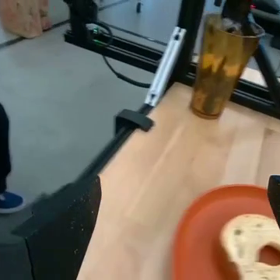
Prompt: Sighting down the gripper, is the amber cylinder near (222, 65) within 0.05 meters of that line? Return a boolean.
Response: false

Prompt: I want to know how far the amber cylinder near (222, 65) is from the camera. I need it in meters.
Response: 0.391 meters

